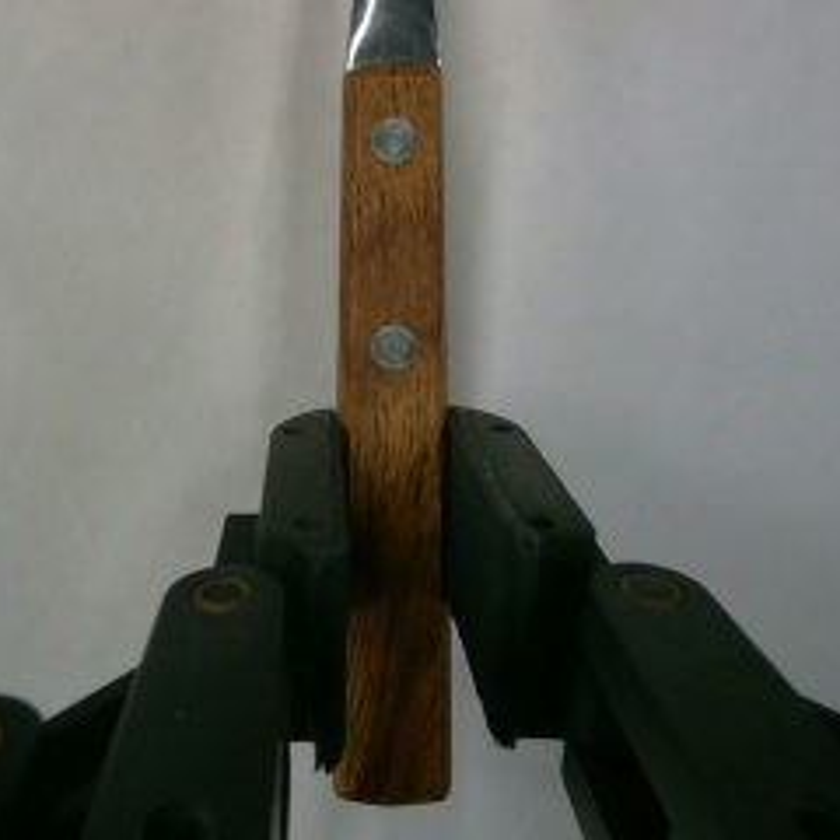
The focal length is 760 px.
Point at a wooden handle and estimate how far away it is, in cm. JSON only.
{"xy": [393, 400], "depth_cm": 8.5}
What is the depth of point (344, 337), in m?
0.086
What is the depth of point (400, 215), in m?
0.085
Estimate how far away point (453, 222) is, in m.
0.123
